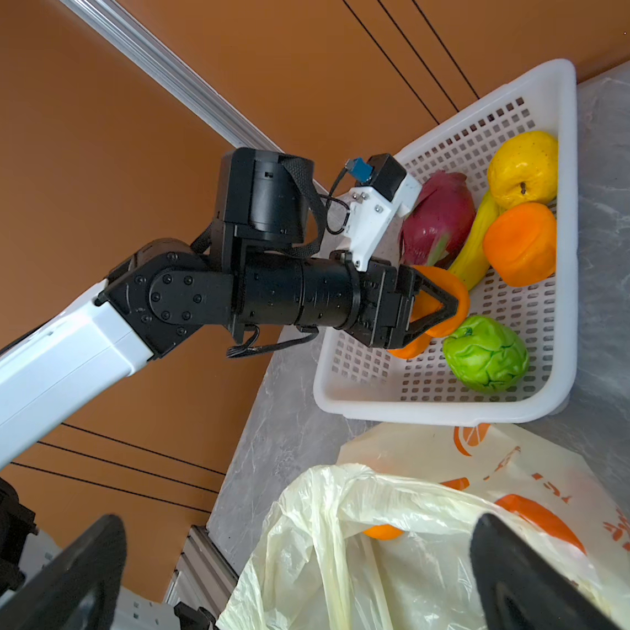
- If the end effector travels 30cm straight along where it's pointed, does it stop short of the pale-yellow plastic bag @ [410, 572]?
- no
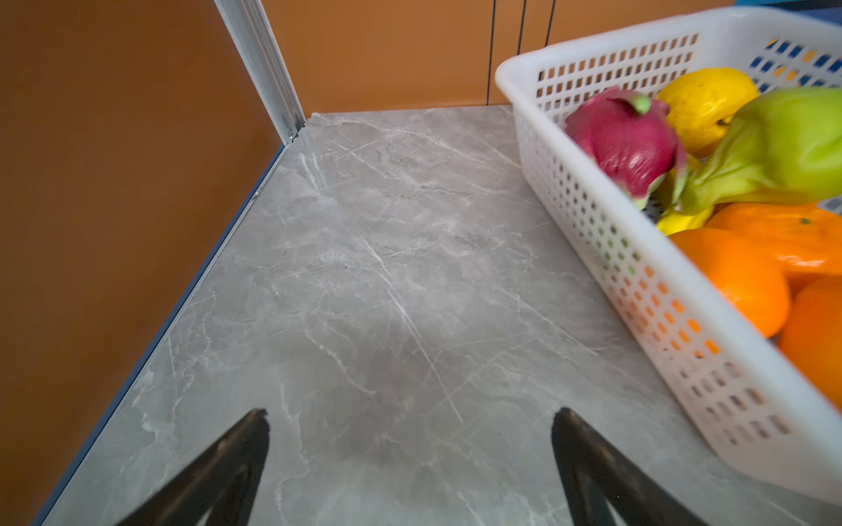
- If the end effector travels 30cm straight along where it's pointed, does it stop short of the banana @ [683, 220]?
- no
